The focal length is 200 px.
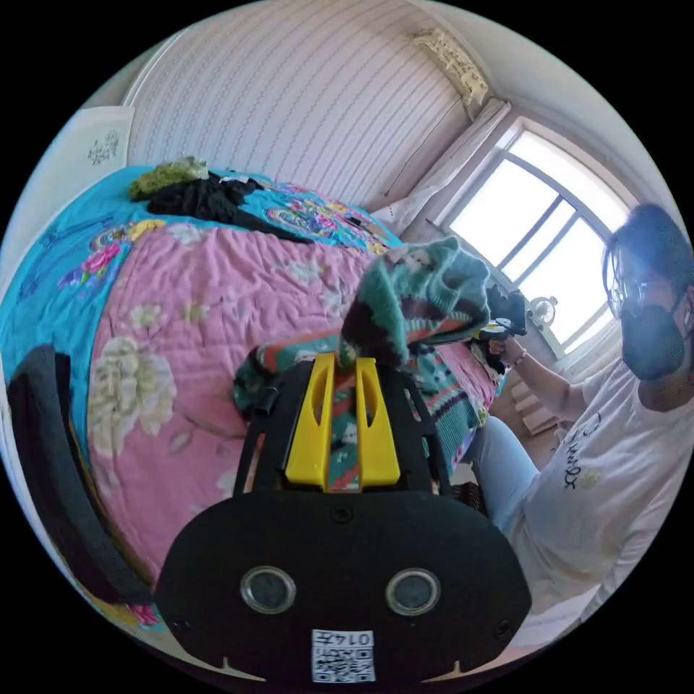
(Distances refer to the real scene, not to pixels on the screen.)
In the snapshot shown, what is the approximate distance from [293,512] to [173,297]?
1.440ft

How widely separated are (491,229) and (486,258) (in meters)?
0.361

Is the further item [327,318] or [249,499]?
[327,318]

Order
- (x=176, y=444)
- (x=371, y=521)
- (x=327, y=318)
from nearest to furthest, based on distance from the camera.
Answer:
(x=371, y=521), (x=176, y=444), (x=327, y=318)

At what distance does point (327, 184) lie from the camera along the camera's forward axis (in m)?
1.536

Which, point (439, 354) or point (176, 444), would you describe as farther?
point (439, 354)

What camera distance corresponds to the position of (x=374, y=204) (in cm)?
192.8

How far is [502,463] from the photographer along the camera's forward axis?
0.497 m

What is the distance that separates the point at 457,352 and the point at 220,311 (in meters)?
0.855

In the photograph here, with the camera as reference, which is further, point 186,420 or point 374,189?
point 374,189

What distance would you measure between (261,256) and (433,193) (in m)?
2.219

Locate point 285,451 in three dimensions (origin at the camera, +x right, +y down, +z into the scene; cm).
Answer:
(-2.3, 3.5, 6.7)

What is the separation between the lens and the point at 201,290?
33.4 cm

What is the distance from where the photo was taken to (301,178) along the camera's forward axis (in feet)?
4.517

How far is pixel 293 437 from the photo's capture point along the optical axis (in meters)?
0.073

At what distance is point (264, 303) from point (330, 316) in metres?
0.167

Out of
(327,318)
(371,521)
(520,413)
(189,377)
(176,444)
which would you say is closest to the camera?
(371,521)

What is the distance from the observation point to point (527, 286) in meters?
1.546

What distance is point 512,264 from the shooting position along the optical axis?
161.9cm

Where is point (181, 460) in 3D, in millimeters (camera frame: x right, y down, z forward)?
(-202, 127, 173)

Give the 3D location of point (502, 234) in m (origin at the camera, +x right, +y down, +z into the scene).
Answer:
(1.660, -1.296, 1.601)

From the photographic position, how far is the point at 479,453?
23.42 inches

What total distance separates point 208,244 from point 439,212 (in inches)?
95.28
